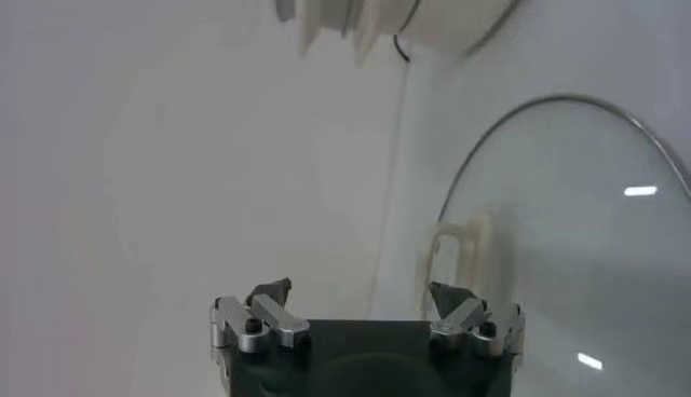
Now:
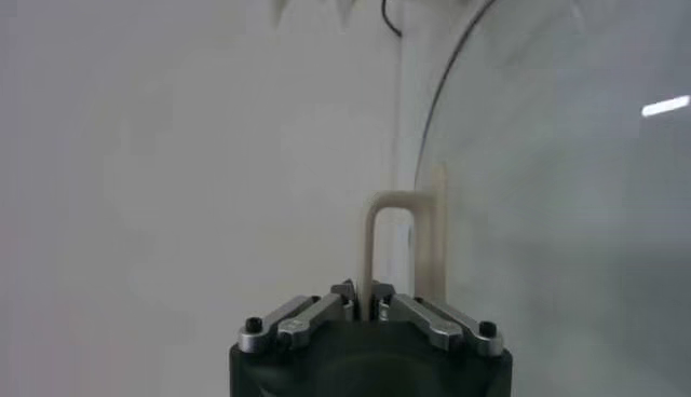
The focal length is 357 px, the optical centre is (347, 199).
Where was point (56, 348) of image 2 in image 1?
[64, 313]
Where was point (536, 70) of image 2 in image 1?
[511, 131]
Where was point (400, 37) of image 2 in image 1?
[407, 61]
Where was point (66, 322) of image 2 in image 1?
[75, 289]
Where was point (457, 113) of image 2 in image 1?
[448, 148]
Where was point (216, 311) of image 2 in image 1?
[213, 294]
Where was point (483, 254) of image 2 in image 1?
[454, 272]
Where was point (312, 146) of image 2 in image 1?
[316, 153]
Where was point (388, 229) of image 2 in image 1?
[377, 236]
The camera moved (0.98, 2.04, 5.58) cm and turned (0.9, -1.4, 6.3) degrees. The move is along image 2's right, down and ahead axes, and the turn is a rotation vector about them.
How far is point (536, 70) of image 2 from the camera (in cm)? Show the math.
Same point in image 1: (511, 131)
Lens distortion: small
Corrected for the turn = (511, 131) rotated by (-0.9, 1.4, -6.3) degrees = (513, 118)
Shift in y = 118 - 70 = 48 px
Pixels from centre = 118 - 199 = -81 px
Depth = (focal length · move down - pixels from centre · move ahead) / shift = (357 · 2.04 - (-81) · 5.58) / 48 = (728.28 - (-451.98)) / 48 = 1180.26 / 48 = 24.6 cm
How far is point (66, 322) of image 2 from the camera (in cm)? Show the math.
Same point in image 1: (75, 289)
Lens distortion: small
Corrected for the turn = (75, 289) rotated by (-0.9, 1.4, -6.3) degrees = (99, 322)
Shift in x = 99 - 66 = 33 px
Pixels from centre = 99 - 347 = -248 px
Depth = (focal length · move right - pixels from centre · move ahead) / shift = (357 · 0.98 - (-248) · 5.58) / 33 = (349.86 - (-1383.84)) / 33 = 1733.7 / 33 = 52.5 cm
